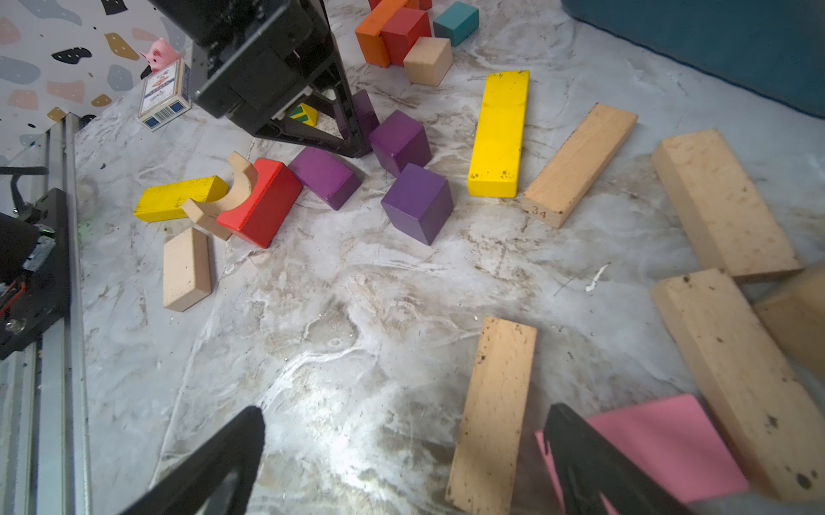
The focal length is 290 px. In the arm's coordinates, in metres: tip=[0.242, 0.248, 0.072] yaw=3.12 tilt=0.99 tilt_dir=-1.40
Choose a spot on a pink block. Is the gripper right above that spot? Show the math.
Pink block: at (669, 441)
Where the gripper would land: (439, 422)
Error right in the picture ~ 0.088 m
Error up in the picture ~ -0.006 m
Picture right, in the arm's axes = (cos(yaw), sin(yaw)) = (cos(3.12), sin(3.12)) = (-1.000, 0.022)
Picture up, in the arm's axes = (-sin(yaw), cos(yaw)) = (-0.022, -1.000)
Move = error right * picture right + error up * picture up = 0.088 * (-1.000, 0.022) + (-0.006) * (-0.022, -1.000) = (-0.088, 0.008) m
New position = tip + move = (0.242, 0.248) + (-0.088, 0.008) = (0.154, 0.256) m
Length of the move = sqrt((-0.088)**2 + 0.008**2) = 0.088 m
Lined up (within 0.02 m)? 0.088 >= 0.02, so no
